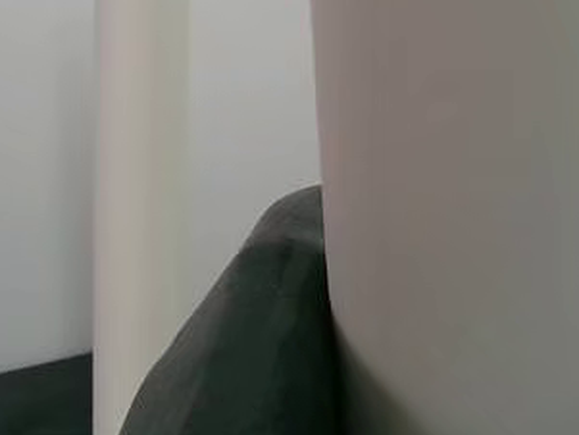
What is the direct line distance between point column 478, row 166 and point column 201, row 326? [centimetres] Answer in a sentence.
The vector from point column 478, row 166 to point column 201, row 326 has a length of 2.7 cm.
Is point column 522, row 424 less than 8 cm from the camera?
yes
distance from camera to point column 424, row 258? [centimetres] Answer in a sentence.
In this image, the depth of point column 424, row 258 is roughly 5.9 cm.
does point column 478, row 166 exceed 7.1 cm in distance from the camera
no
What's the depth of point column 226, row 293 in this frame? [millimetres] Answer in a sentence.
The range from the camera to point column 226, row 293 is 68 mm.
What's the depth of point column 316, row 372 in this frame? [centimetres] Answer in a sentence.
Seen from the camera, point column 316, row 372 lies at a depth of 6.3 cm.
